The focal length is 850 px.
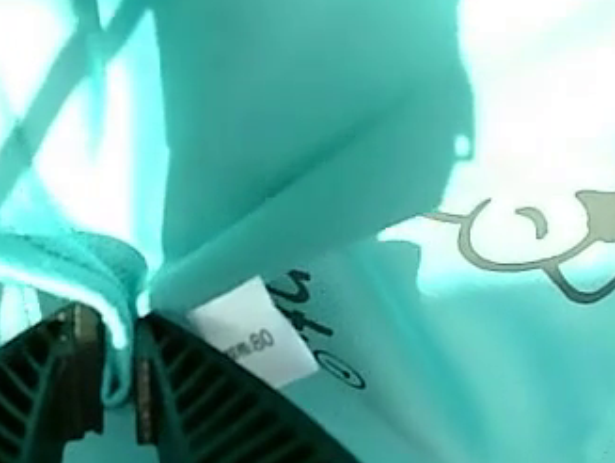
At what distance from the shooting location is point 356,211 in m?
0.13

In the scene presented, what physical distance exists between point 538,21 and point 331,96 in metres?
0.03

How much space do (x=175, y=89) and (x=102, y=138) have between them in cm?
1.2

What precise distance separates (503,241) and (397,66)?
0.119 feet

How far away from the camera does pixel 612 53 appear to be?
126 mm

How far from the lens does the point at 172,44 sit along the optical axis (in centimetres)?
11.1

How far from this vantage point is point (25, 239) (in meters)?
0.12

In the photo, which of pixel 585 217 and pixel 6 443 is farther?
pixel 585 217

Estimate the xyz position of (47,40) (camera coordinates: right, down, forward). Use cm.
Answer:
(-3.3, -2.4, 10.6)

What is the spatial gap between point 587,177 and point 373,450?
0.199ft

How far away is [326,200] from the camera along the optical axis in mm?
127

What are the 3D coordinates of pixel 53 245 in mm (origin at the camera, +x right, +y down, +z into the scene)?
(-37, 2, 122)

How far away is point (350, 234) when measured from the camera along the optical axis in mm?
131

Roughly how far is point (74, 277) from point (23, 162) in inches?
0.71

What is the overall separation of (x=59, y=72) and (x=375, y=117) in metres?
0.04

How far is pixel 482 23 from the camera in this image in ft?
0.39

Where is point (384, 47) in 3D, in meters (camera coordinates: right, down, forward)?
(0.010, -0.025, 0.118)

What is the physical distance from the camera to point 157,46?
111 millimetres

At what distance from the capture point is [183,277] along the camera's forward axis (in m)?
0.13

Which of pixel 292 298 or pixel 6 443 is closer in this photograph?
pixel 6 443
